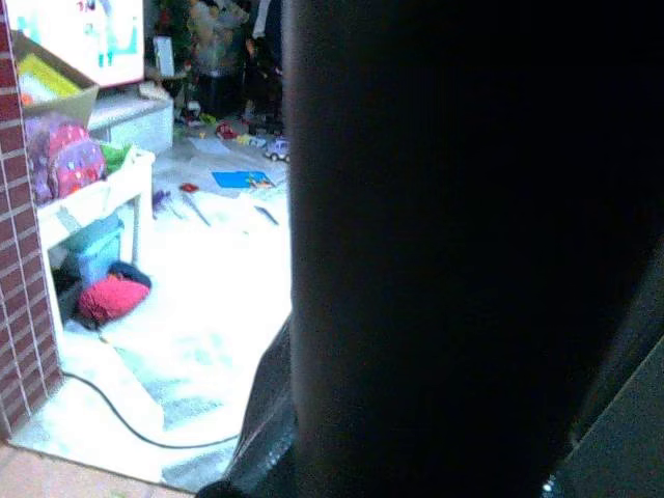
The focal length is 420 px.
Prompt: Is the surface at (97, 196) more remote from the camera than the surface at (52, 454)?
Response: Yes.

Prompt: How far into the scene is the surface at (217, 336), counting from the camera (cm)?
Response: Roughly 120 cm from the viewpoint.

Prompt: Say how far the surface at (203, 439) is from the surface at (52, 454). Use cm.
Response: ~29 cm

